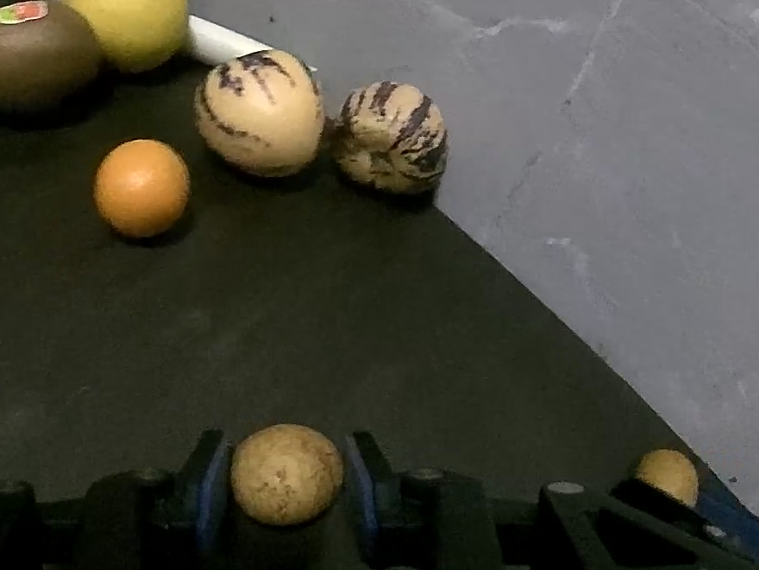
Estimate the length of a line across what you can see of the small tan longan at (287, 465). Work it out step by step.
Physical size ≈ 2.4 cm
Edge pixels: (287, 423), (287, 526)
Size in pixels = 526 - 423 = 103 px
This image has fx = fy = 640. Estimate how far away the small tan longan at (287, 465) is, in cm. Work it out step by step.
Depth = focal length · physical size / size in pixels = 640 · 2.4 / 103 = 14.9 cm
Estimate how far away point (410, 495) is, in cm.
11.4
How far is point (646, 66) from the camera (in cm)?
20.1
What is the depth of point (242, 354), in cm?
20.4
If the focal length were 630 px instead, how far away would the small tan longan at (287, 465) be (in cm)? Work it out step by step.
Depth = focal length · physical size / size in pixels = 630 · 2.4 / 103 = 14.7 cm
